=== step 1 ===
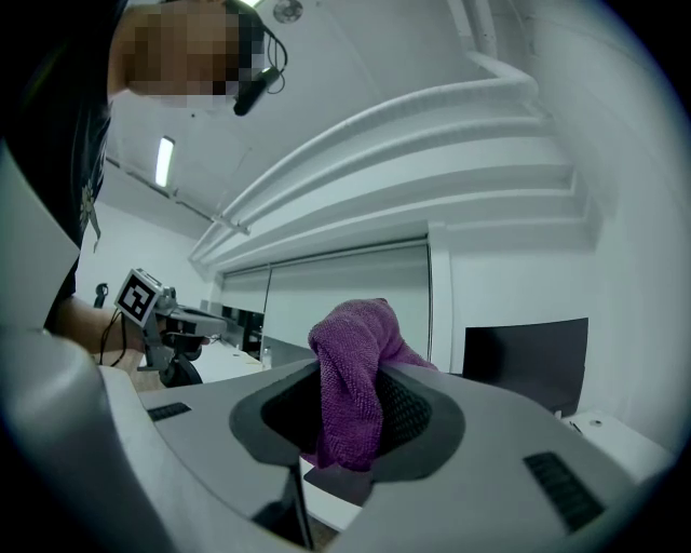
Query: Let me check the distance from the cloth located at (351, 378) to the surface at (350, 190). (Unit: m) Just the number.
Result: 1.192
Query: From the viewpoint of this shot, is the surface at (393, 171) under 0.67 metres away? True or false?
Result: False.
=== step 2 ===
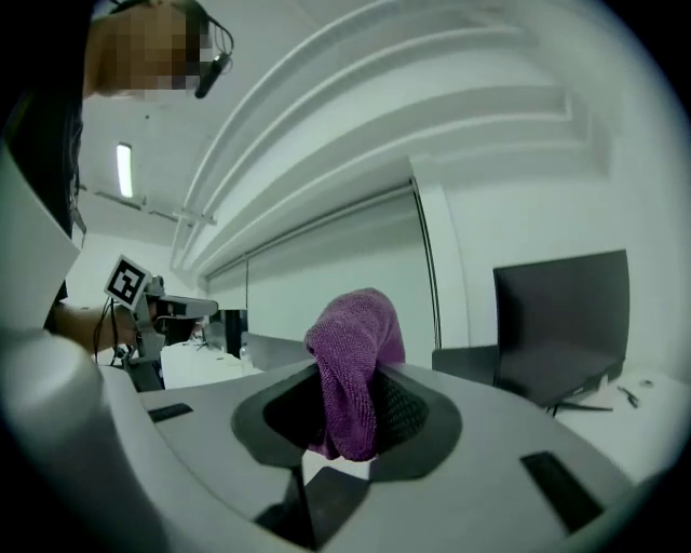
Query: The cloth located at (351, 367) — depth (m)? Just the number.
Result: 0.081
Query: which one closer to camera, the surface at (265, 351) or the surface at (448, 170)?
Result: surface at (448, 170)
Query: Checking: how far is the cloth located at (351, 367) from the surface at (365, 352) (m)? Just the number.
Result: 0.012
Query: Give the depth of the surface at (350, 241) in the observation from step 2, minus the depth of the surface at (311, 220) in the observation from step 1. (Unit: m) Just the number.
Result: -0.335
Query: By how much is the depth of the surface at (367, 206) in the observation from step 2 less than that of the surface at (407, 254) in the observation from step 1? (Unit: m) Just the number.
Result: 0.157
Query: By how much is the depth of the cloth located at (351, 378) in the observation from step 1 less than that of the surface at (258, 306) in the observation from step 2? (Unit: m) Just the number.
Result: 1.335
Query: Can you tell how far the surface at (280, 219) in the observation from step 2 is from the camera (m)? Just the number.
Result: 1.075
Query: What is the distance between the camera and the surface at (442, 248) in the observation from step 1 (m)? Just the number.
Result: 0.790
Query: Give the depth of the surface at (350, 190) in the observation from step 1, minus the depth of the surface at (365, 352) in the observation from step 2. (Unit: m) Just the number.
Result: 0.982
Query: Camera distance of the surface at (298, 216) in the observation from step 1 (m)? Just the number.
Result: 1.296
